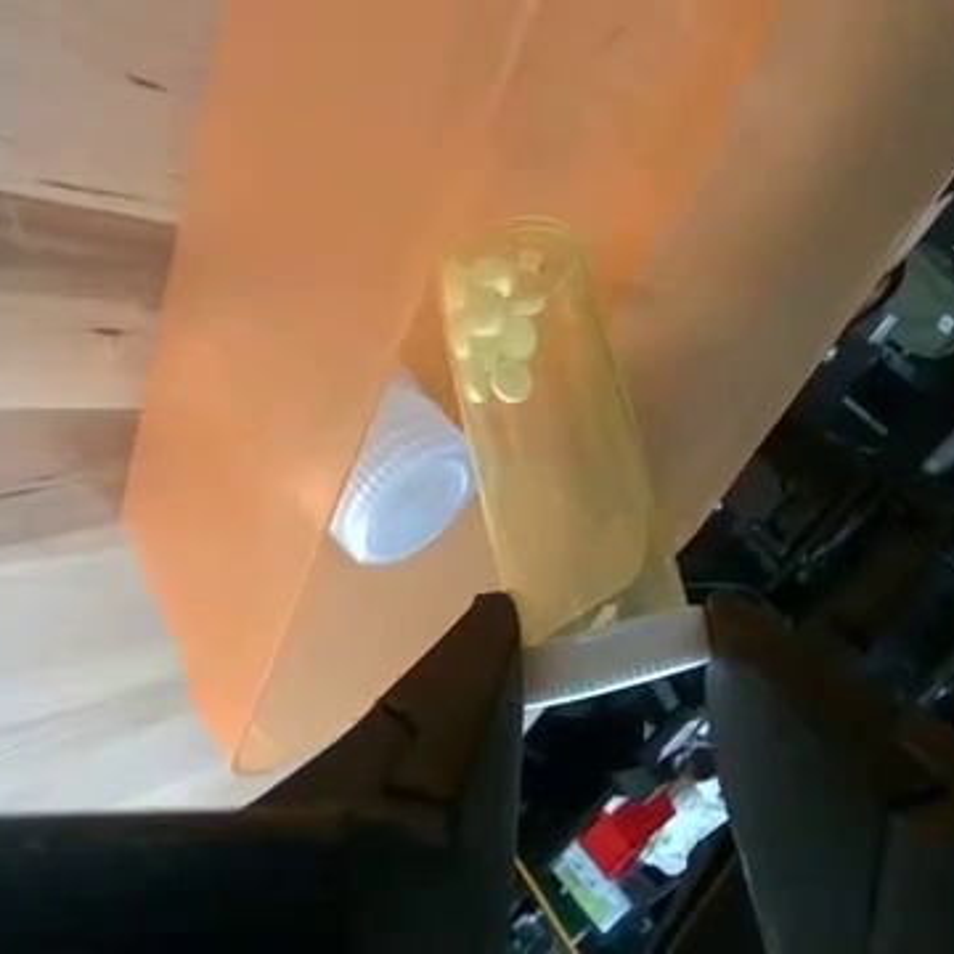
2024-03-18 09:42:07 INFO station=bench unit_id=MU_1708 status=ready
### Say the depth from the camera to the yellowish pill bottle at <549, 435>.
11.6 centimeters

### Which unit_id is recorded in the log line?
MU_1708

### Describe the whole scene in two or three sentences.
Two dark gripper fingers hold a see-through yellowish pill bottle by its white cap, with round pale tablets gathered at the far end. Behind it is a smooth orange container with a white ridged object near it, next to a pale wooden surface. The background on the right is dark and cluttered, with a red item and some papers lower down.

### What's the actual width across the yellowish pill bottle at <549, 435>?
2.3 centimeters

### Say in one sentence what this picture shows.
A gripper is holding a pill bottle in front of an orange container beside a wooden surface.

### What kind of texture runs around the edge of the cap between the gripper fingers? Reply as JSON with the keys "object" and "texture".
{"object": "cap", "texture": "fine ridges"}

